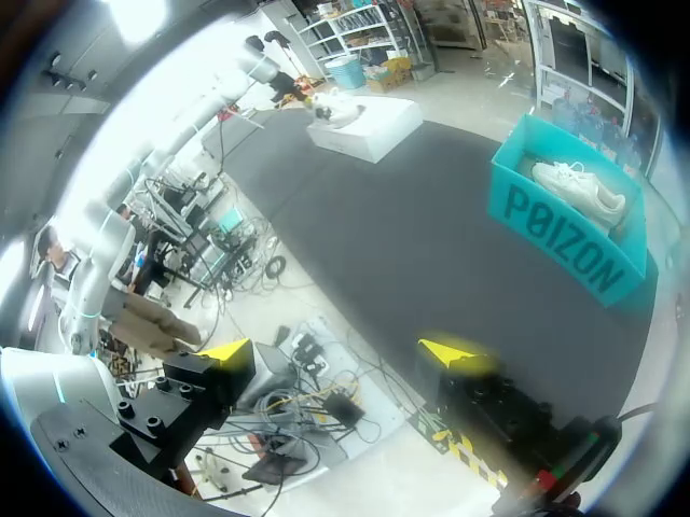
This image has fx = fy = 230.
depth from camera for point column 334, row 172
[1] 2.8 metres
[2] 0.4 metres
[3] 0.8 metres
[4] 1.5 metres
[3]
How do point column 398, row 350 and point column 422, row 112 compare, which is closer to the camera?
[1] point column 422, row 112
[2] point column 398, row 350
[2]
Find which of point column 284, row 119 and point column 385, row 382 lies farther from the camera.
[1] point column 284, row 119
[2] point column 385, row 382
[1]
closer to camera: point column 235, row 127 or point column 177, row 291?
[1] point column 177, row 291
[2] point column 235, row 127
[2]
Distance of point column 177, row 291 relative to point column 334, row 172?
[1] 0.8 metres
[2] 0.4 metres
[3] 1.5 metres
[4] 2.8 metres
[4]
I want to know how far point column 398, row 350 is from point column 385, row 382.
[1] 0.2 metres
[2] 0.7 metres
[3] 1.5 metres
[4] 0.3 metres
[2]
